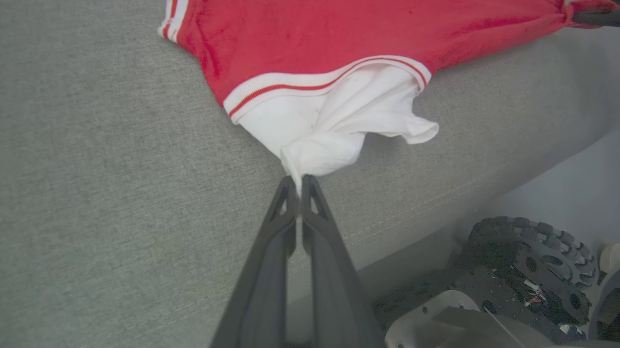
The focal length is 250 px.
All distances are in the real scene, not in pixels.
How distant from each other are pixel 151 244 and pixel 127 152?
0.194ft

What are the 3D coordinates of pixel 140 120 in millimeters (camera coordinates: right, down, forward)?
(-110, -35, 157)

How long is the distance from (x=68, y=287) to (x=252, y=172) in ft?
0.389

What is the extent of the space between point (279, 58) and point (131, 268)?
16.9 cm

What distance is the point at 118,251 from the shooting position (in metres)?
0.138

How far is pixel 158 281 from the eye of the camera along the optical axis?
0.460 feet

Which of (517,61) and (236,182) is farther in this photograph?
(517,61)

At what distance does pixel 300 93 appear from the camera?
0.175m

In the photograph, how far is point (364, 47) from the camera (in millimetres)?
204

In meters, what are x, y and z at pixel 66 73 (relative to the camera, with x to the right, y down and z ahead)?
(-0.166, -0.068, 0.157)

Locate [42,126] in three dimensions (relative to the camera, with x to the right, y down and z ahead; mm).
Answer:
(-168, -29, 144)

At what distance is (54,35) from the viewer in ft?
0.541

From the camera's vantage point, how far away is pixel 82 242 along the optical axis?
13.4 cm

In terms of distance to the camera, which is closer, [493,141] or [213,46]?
[213,46]

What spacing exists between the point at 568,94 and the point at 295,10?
31.6 cm

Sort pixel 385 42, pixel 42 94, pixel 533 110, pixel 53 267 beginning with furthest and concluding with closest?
pixel 533 110
pixel 385 42
pixel 42 94
pixel 53 267

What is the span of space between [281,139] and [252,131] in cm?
2.1

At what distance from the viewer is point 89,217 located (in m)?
0.138

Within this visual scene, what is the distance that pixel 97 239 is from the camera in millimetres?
137

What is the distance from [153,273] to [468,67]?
30.7cm

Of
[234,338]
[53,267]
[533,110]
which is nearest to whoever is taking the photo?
[234,338]

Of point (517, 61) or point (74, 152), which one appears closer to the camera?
point (74, 152)

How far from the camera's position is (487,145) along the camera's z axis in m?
0.217
